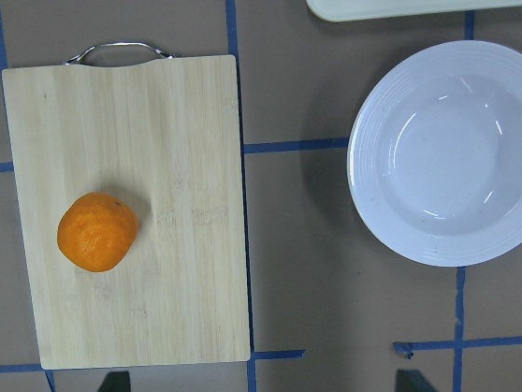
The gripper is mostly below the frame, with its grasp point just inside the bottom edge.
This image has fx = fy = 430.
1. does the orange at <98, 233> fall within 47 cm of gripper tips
yes
